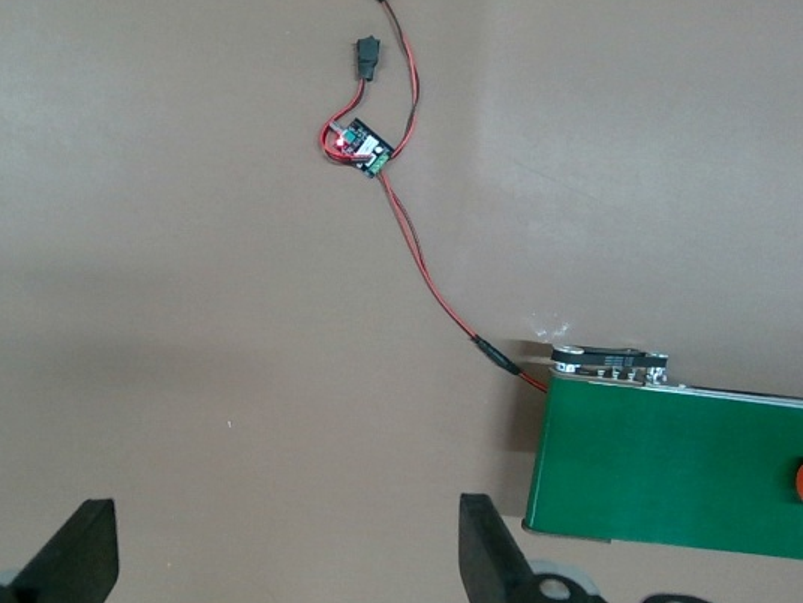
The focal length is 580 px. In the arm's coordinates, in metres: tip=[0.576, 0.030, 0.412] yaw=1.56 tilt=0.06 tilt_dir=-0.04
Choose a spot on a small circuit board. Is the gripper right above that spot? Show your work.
Small circuit board: at (358, 141)
Where the gripper would land: (318, 291)
Error right in the image: about 0.040 m
Error up in the image: about 0.143 m
Image right, in the arm's axes = (cos(yaw), sin(yaw)) = (cos(1.56), sin(1.56)) = (0.011, 1.000)
Image up, in the arm's axes = (-sin(yaw), cos(yaw)) = (-1.000, 0.011)
Move = error right * image right + error up * image up = 0.040 * (0.011, 1.000) + 0.143 * (-1.000, 0.011) = (-0.143, 0.042) m
Target = tip + move = (0.576, 0.030) + (-0.143, 0.042) = (0.433, 0.072) m
Distance to move = sqrt((-0.143)^2 + 0.042^2) = 0.149 m
Lined up (within 0.02 m)? 0.149 >= 0.02, so no
